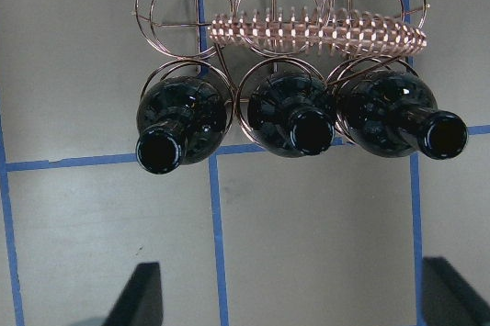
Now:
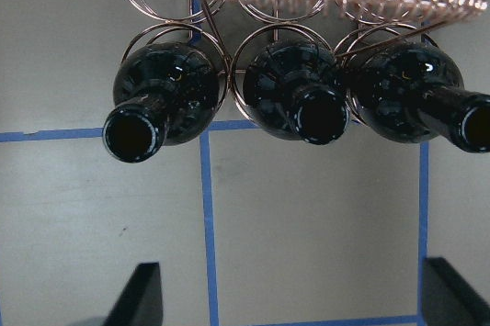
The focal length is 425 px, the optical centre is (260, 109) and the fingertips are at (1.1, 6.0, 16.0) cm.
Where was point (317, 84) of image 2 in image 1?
[310, 106]
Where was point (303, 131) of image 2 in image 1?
[297, 145]
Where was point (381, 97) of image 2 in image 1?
[366, 118]
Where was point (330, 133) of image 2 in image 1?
[320, 146]
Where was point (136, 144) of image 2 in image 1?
[163, 158]
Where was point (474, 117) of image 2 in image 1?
[436, 129]
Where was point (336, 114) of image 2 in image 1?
[322, 128]
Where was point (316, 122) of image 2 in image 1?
[307, 137]
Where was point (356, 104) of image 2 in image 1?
[347, 125]
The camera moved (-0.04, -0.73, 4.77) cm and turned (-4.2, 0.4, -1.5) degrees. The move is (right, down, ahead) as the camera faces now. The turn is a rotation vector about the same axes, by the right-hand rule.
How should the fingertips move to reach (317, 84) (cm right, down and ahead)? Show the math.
Same point in image 1: (310, 106)
Lens distortion: small
Corrected for the turn = (310, 106) rotated by (4.2, -0.4, 1.5) degrees = (308, 76)
Shift in x = 308 − 317 = -9 px, too small to triangulate
Depth by eye ≈ 20.9 cm
Right of the camera = (x − centre x) × depth / focal length = (317 − 260) × 20.9 / 425 = 2.8 cm
Down from the camera = (y − centre y) × depth / focal length = (84 − 109) × 20.9 / 425 = -1.2 cm
Offset = (right, down, depth) − fingertips = (2.8, -1.2, 20.9) − (1.1, 6.0, 16.0) = (1.7, -7.2, 4.9) cm
Would the fingertips close on that exact spot? no
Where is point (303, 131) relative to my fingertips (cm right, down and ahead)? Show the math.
Same point in image 1: (297, 145)
Lens distortion: small
Corrected for the turn = (297, 145) rotated by (4.2, -0.4, 1.5) degrees = (293, 115)
Shift in y = 115 − 131 = -16 px
Pixels from centre = 115 − 109 = 6 px
Depth = (focal length × move down − pixels from centre × move ahead) / shift = (425 × (-0.73) − 6 × 4.77) / (-16) = (-310.25 − 28.62) / (-16) = -338.87 / (-16) = 21.2 cm
Right of the camera = (x − centre x) × depth / focal length = (303 − 260) × 21.2 / 425 = 2.1 cm
Down from the camera = (y − centre y) × depth / focal length = (131 − 109) × 21.2 / 425 = 1.1 cm
Offset = (right, down, depth) − fingertips = (2.1, 1.1, 21.2) − (1.1, 6.0, 16.0) = (1.0, -4.9, 5.2) cm
Would the fingertips close on that exact spot? no
